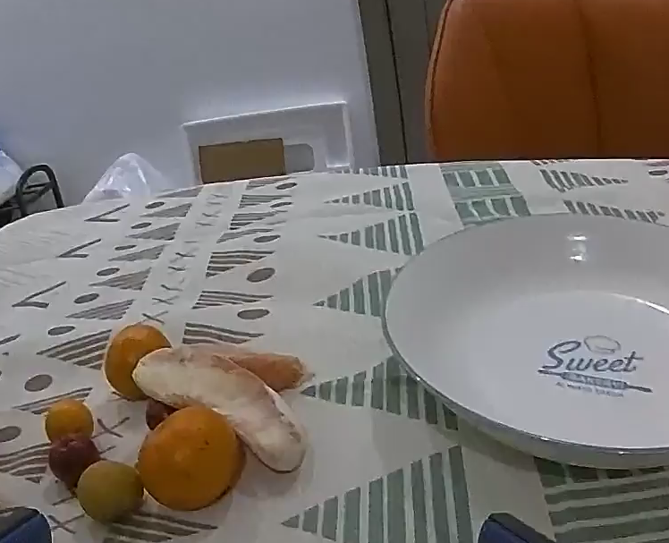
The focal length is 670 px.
The estimated depth of the white plate located at [595, 338] from the camera is three hundred thirty millimetres.
Measured from the camera, pixel [349, 0] is one thousand six hundred eighty-nine millimetres away.
Between pixel [274, 50] and pixel [279, 367], the lens is nearest to pixel [279, 367].
The camera is separated from pixel [397, 538] by two hundred thirty-six millimetres.
Looking through the camera, pixel [220, 294] is about four hundred twenty-seven millimetres away.
Ranking pixel [270, 275] and pixel [262, 384] by depth, the farther comes out as pixel [270, 275].
The estimated distance from pixel [270, 275] to the white plate located at [595, 338] is two hundred twelve millimetres.
